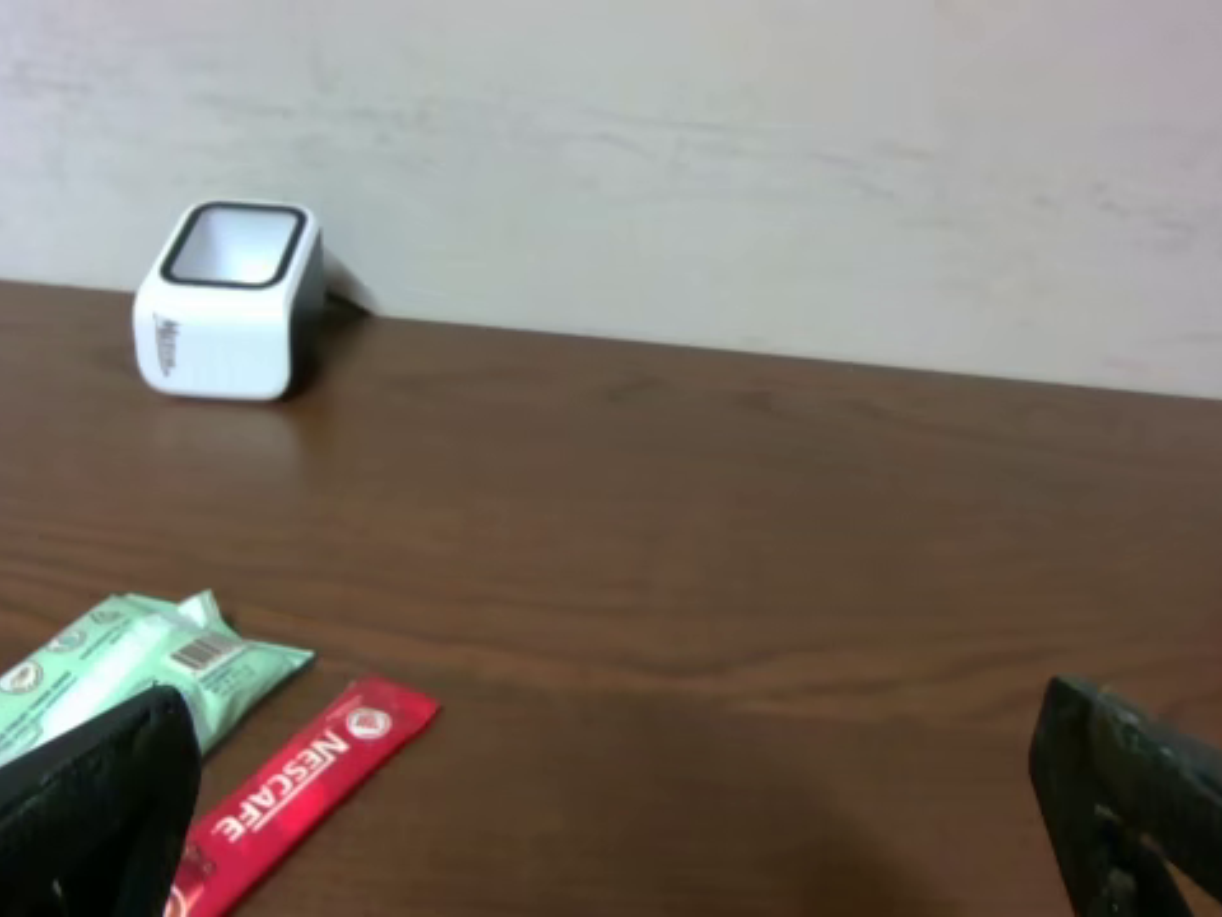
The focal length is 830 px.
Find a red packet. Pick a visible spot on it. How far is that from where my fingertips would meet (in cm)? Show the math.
Where the fingertips would meet: pixel (599, 758), depth ≈ 9.5 cm
Red packet: pixel (243, 836), depth ≈ 24.6 cm
Forward = object depth - fingertip depth = 24.6 - 9.5 = 15.1 cm
Right of the fingertips ≈ -10.7 cm
Down from the fingertips ≈ 8.0 cm
Straight-line distance = √(forward² + right² + down²) = √(15.1² + (-10.7)² + 8.0²) = 20.2 cm
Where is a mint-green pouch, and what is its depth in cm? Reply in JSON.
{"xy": [146, 640], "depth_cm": 29.1}
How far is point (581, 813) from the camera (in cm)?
27.6
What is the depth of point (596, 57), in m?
0.508
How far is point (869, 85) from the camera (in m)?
0.506
